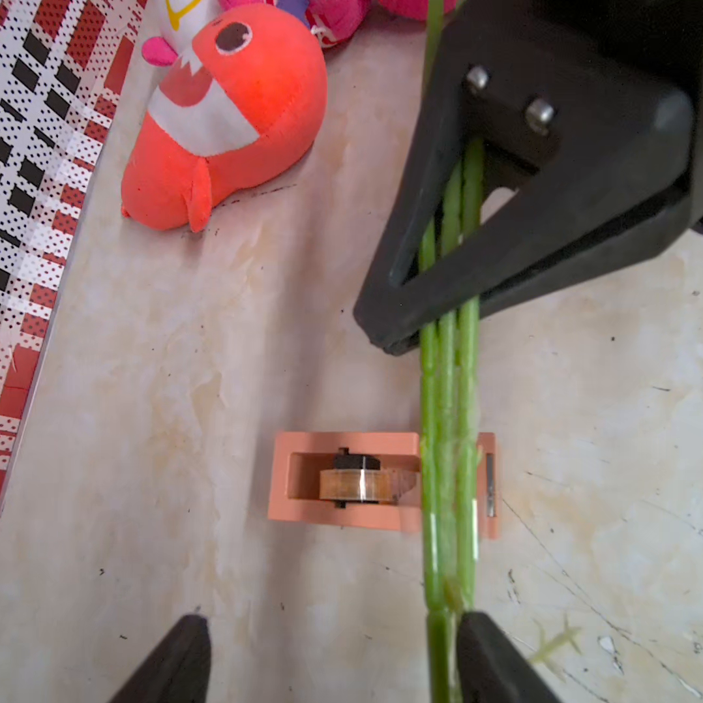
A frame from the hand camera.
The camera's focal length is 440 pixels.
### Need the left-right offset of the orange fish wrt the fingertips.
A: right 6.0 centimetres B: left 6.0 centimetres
B

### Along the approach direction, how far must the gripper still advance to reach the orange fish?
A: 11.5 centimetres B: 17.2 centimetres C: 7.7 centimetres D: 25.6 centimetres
D

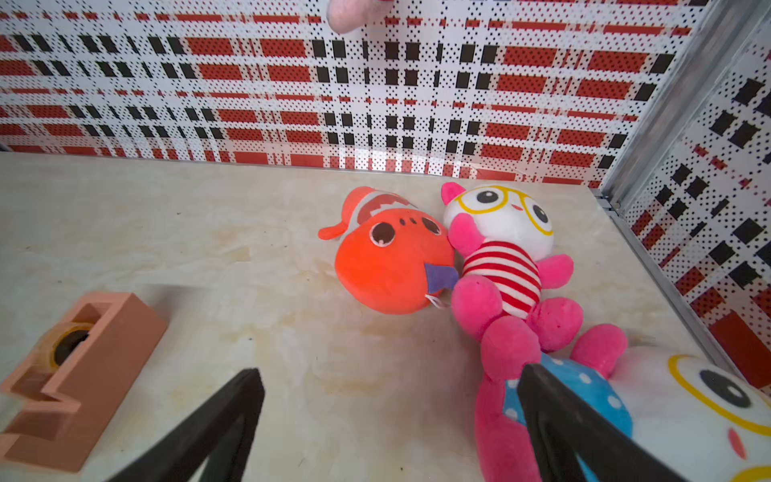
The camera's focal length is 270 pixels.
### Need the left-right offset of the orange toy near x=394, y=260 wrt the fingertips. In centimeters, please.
Right 0.4 centimetres.

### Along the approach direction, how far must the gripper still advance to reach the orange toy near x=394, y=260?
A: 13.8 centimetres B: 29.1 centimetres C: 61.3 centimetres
A

